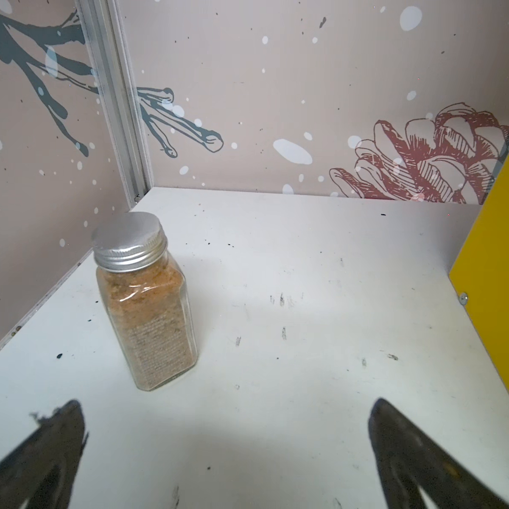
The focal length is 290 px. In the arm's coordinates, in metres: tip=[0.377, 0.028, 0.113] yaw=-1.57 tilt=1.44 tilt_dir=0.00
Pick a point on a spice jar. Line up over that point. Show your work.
Spice jar: at (142, 281)
Where the gripper would land: below the picture
Gap right in the picture ~ -0.046 m
Gap up in the picture ~ 0.080 m
Picture right, in the arm's axes = (cos(yaw), sin(yaw)) = (cos(-1.57), sin(-1.57)) = (0.001, -1.000)
Picture up, in the arm's axes = (-sin(yaw), cos(yaw)) = (1.000, 0.001)
Move = gap right * picture right + gap up * picture up = -0.046 * (0.001, -1.000) + 0.080 * (1.000, 0.001) = (0.080, 0.046) m
New position = tip + move = (0.377, 0.028) + (0.080, 0.046) = (0.457, 0.074) m
Distance to move = sqrt(0.080**2 + 0.046**2) = 0.092 m
Lined up already (within 0.02 m)? 0.092 >= 0.02, so no
